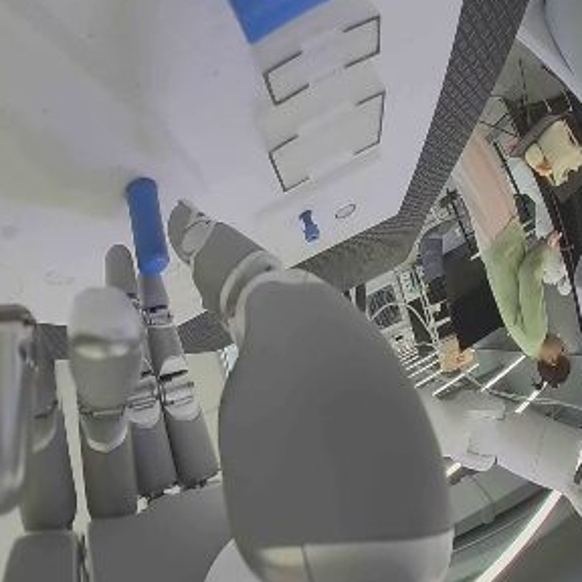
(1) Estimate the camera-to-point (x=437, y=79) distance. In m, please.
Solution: 0.157 m
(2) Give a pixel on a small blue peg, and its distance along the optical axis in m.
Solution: (x=146, y=223), 0.118 m
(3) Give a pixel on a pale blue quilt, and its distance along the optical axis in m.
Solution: Not in frame
